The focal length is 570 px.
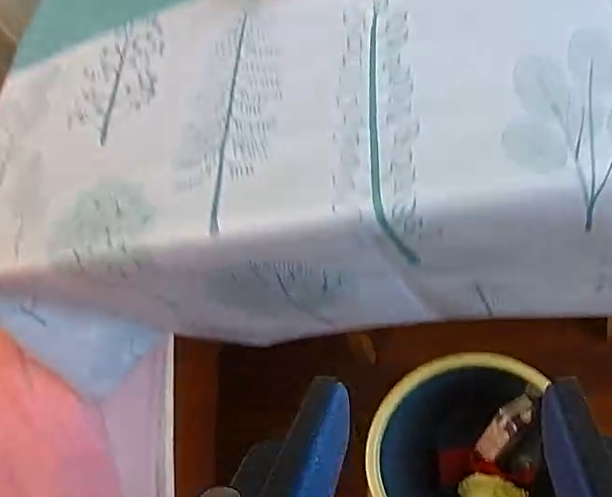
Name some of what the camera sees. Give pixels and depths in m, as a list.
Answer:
- round bin (467,458): 0.707 m

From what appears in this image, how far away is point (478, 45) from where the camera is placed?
0.905ft

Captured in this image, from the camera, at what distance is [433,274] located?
0.302 meters

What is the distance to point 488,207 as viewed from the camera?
0.246 meters

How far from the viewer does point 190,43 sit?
37.6 cm

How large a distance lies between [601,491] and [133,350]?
1.502 feet

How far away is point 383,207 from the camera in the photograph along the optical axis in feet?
0.873

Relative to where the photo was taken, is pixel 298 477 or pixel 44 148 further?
pixel 44 148

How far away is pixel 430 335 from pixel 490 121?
2.201 feet

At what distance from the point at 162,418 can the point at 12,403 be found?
17.9 cm

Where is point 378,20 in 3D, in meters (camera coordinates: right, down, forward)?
(0.038, -0.131, 0.311)

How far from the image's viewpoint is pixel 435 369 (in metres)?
0.613

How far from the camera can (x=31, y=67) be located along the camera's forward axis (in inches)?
18.65

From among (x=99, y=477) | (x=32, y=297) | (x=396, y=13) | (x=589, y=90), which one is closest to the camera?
(x=589, y=90)

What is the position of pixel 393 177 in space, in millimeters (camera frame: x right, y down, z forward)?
(41, -34, 270)

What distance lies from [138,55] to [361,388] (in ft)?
2.179

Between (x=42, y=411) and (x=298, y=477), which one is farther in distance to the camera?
(x=42, y=411)

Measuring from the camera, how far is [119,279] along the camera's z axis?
1.174ft
